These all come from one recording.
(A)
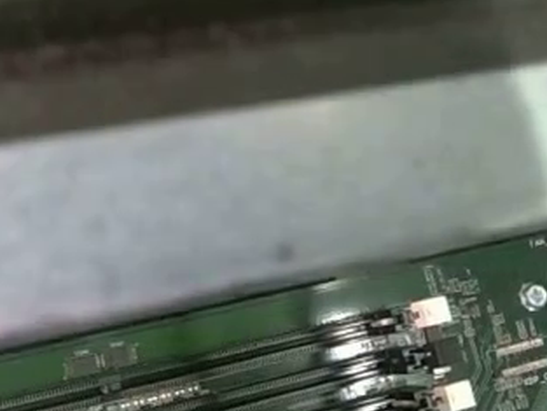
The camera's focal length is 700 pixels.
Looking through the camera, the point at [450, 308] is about 19.4 cm away.
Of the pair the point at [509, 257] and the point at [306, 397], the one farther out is the point at [509, 257].
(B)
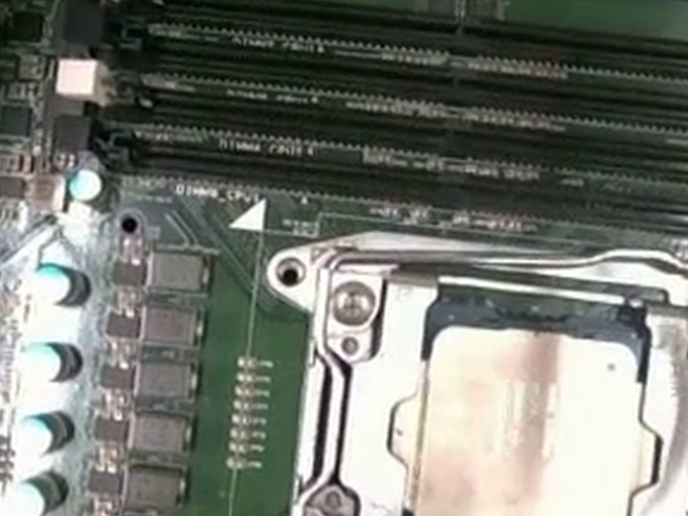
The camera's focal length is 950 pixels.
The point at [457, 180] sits 19.0 cm from the camera.
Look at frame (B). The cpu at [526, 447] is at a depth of 17.9 cm.
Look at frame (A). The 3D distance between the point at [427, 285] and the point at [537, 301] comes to 3.3 cm.
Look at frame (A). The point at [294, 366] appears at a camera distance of 17.7 cm.
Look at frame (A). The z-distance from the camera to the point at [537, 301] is 20.0 cm.
